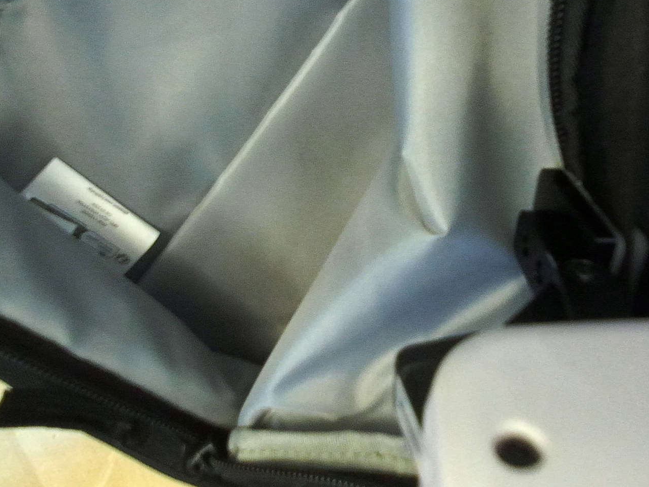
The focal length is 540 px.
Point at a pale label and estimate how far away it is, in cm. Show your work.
Pixel: (93, 217)
Endpoints: (37, 175), (144, 255)
Size in pixels = √((144 − 37)² + (255 − 175)²) = 134 px
Real size ≈ 5.1 cm
Depth = focal length × real size ÷ size in pixels = 540 × 5.1 ÷ 134 = 20.6 cm
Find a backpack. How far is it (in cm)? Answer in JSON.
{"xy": [487, 70], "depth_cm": 14.9}
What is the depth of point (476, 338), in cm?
9.2
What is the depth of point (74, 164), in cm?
21.0
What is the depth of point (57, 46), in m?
0.196
